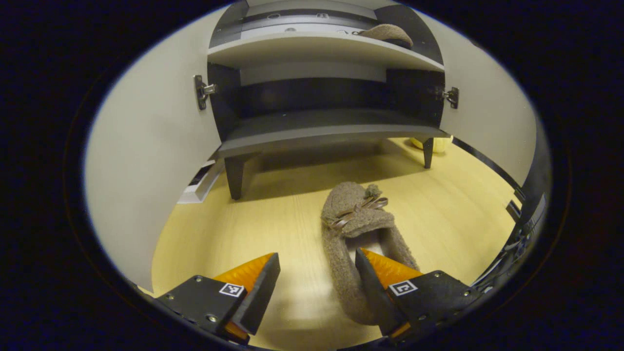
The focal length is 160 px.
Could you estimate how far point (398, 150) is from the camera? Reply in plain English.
In this image, the depth of point (398, 150) is roughly 0.416 m.
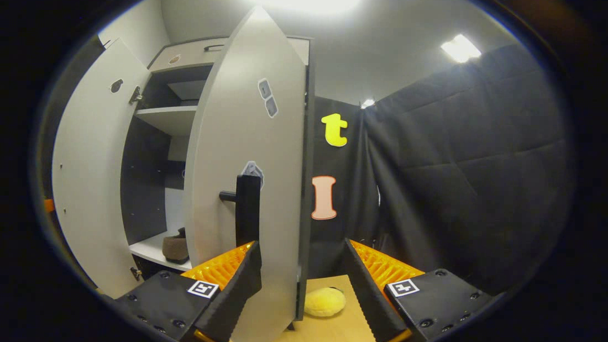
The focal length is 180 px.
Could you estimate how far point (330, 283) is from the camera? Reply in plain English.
In this image, the depth of point (330, 283) is roughly 0.768 m.
